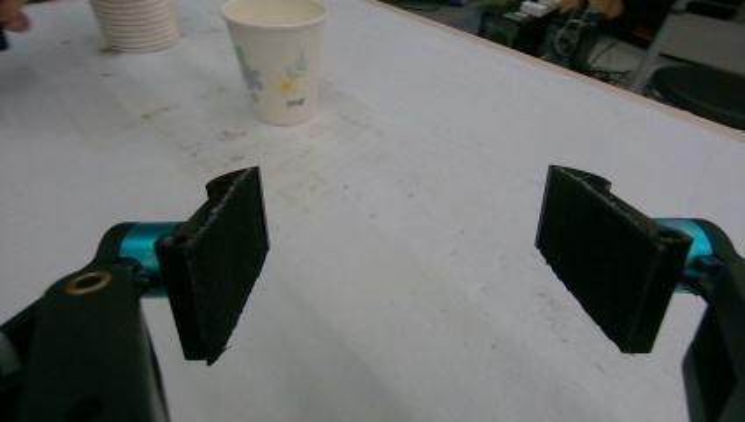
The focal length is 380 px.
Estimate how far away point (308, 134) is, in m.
0.301
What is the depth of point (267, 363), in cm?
17.2
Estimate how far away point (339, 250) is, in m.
0.221
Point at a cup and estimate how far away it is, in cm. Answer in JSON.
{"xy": [274, 27], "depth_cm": 24.8}
